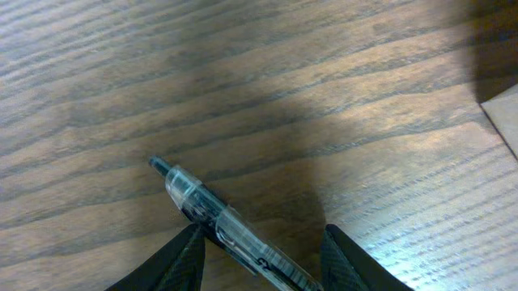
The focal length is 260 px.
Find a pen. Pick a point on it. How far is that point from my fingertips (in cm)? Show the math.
Where the fingertips would meet: pixel (258, 238), depth ≈ 9.5 cm
Pen: pixel (229, 233), depth ≈ 9.0 cm
Ahead = object depth − fingertip depth = 9.0 − 9.5 = -0.5 cm
Right of the fingertips ≈ -1.0 cm
Down from the fingertips ≈ -0.4 cm
Straight-line distance = √(ahead² + right² + down²) = √((-0.5)² + (-1.0)² + (-0.4)²) = 1.2 cm
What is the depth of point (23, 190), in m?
0.107
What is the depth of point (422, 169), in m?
0.097
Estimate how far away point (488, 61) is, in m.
0.099
